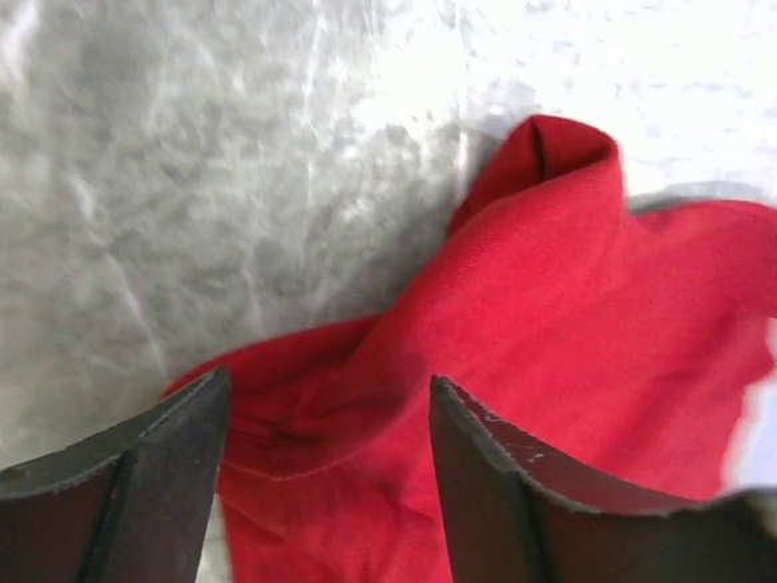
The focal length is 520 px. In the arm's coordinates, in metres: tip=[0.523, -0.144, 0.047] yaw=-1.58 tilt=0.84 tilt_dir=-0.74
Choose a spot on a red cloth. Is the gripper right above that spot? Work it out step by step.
Red cloth: pixel (607, 329)
Going straight down, the gripper lands at: (285, 359)
Error right in the picture ~ 0.194 m
Error up in the picture ~ -0.023 m (measured parallel to the ground, though from here the point appears above the landing spot)
Picture right, in the arm's axes = (cos(yaw), sin(yaw)) = (cos(-1.58), sin(-1.58)) = (-0.009, -1.000)
Picture up, in the arm's axes = (-sin(yaw), cos(yaw)) = (1.000, -0.009)
Move = error right * picture right + error up * picture up = 0.194 * (-0.009, -1.000) + (-0.023) * (1.000, -0.009) = (-0.025, -0.194) m
Goal = tip + move = (0.523, -0.144) + (-0.025, -0.194) = (0.498, -0.338) m
Length of the move = sqrt((-0.025)**2 + (-0.194)**2) = 0.196 m
Lined up (within 0.02 m)? 0.196 >= 0.02, so no
